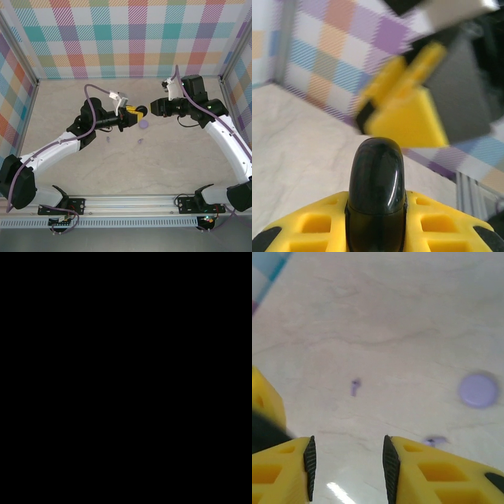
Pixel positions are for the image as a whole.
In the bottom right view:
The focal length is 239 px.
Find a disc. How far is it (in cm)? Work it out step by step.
Position in the image: (478, 390)
Edges: (478, 372), (478, 408)
Apparent size = 408 - 372 = 36 px
Real size ~ 5.2 cm
Distance = focal length * real size / apparent size = 239 * 5.2 / 36 = 34.5 cm
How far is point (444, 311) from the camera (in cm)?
41.7
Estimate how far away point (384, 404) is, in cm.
41.1
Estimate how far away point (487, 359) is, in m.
0.356
